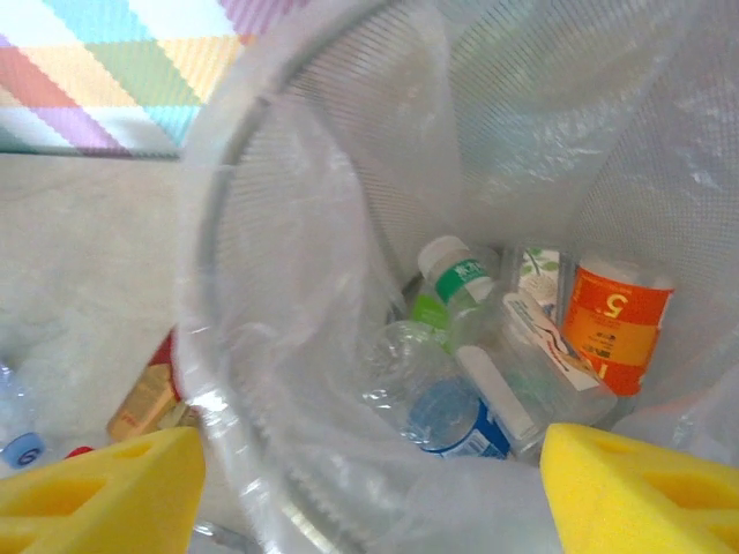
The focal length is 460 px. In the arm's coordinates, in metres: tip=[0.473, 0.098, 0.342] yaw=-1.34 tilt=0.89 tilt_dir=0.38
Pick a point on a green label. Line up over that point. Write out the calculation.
Green label: pixel (468, 270)
Spot straight below the gripper: (439, 473)
Error right in the image ≈ 0.035 m
Error up in the image ≈ 0.138 m
Image right, in the arm's axes = (cos(yaw), sin(yaw)) = (cos(-1.34), sin(-1.34)) = (0.229, -0.973)
Image up, in the arm's axes = (-sin(yaw), cos(yaw)) = (0.973, 0.229)
Move = error right · image right + error up · image up = 0.035 · (0.229, -0.973) + 0.138 · (0.973, 0.229) = (0.142, -0.002) m
Target = tip + move = (0.473, 0.098) + (0.142, -0.002) = (0.615, 0.096) m
Distance to move = √(0.142² + (-0.002)²) = 0.142 m
Lined up to begin with (within 0.02 m)? 0.142 ≥ 0.02, so no
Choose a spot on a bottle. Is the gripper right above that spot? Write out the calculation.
Bottle: pixel (417, 387)
Spot straight below the gripper: (439, 473)
Error right in the image ≈ -0.008 m
Error up in the image ≈ 0.054 m
Image right, in the arm's axes = (cos(yaw), sin(yaw)) = (cos(-1.34), sin(-1.34)) = (0.229, -0.973)
Image up, in the arm's axes = (-sin(yaw), cos(yaw)) = (0.973, 0.229)
Move = error right · image right + error up · image up = -0.008 · (0.229, -0.973) + 0.054 · (0.973, 0.229) = (0.051, 0.020) m
Target = tip + move = (0.473, 0.098) + (0.051, 0.020) = (0.524, 0.118) m
Distance to move = √(0.051² + 0.020²) = 0.055 m
Lined up (within 0.02 m)? 0.055 ≥ 0.02, so no
